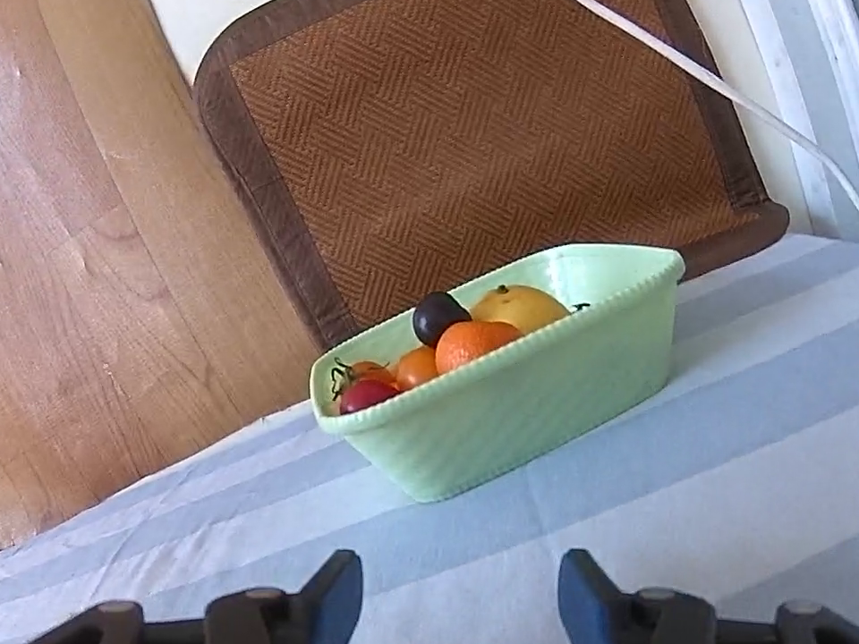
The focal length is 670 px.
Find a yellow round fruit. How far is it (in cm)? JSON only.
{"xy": [514, 299], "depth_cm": 30.3}
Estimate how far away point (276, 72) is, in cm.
43.3
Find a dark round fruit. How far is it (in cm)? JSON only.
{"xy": [435, 310], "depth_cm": 29.2}
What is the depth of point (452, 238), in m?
0.50
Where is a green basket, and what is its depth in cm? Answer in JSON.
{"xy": [540, 392], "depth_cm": 26.6}
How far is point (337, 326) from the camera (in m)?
0.52
